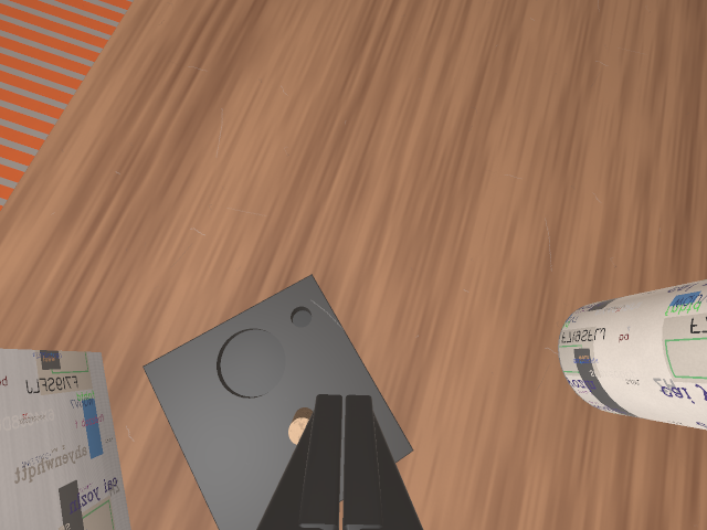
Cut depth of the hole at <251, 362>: 0.7 cm
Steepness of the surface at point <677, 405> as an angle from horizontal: 90 deg
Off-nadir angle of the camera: 15 deg
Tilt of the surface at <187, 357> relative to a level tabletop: 0 deg
